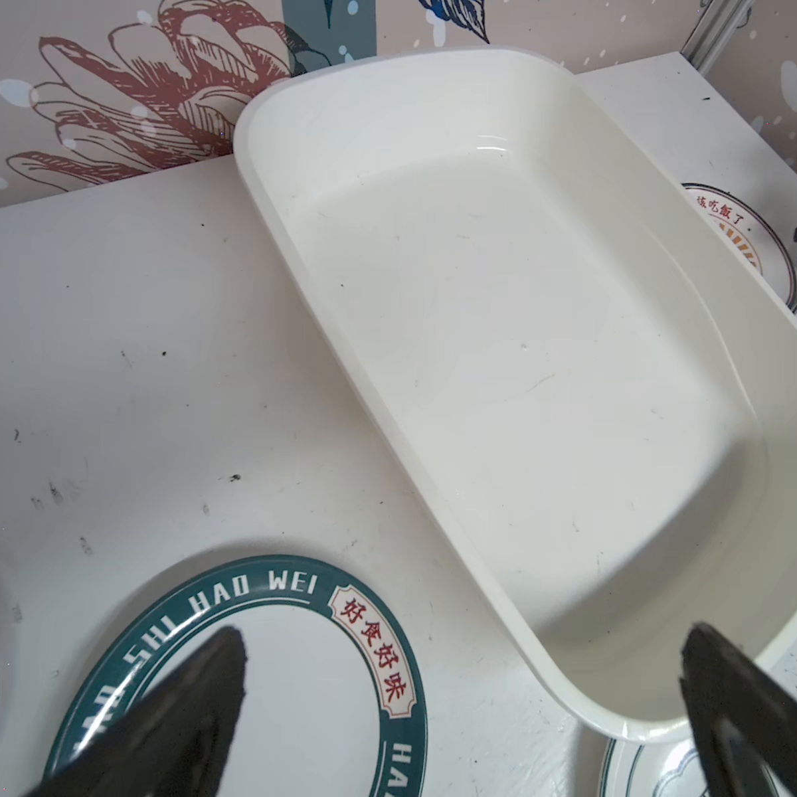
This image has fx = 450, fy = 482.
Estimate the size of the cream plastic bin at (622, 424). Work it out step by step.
True size: about 46.8 cm
Edges: (385, 58), (775, 659)
Size in pixels = sqrt((775 - 385)^2 + (659 - 58)^2) = 716 px
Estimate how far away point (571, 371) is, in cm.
39.1
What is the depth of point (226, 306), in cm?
34.2
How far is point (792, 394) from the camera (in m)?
0.37
